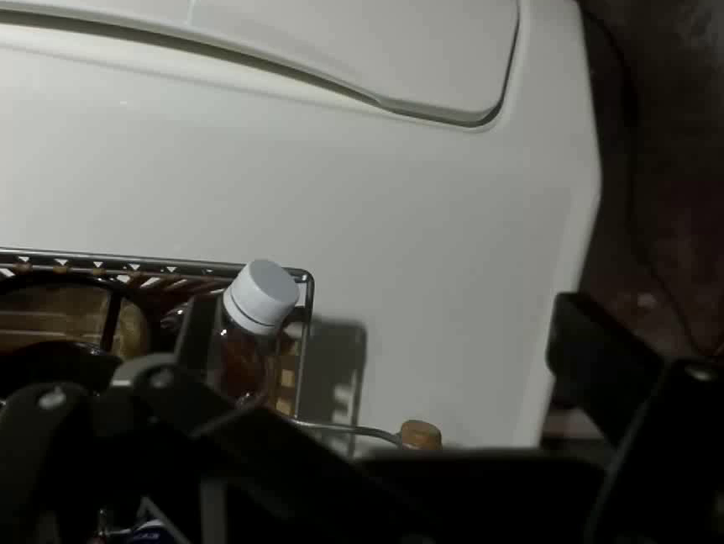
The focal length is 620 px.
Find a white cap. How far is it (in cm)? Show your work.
Location: (262, 293)
Edges: (239, 325), (283, 268)
Size in the image = sqrt((283 - 239)^2 + (325 - 268)^2) = 72 px
Real size ≈ 3.5 cm
Distance = focal length * real size / size in the image = 620 * 3.5 / 72 = 30.1 cm
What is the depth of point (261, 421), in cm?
9.6
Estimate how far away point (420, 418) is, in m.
0.444
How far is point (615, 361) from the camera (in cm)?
13.0
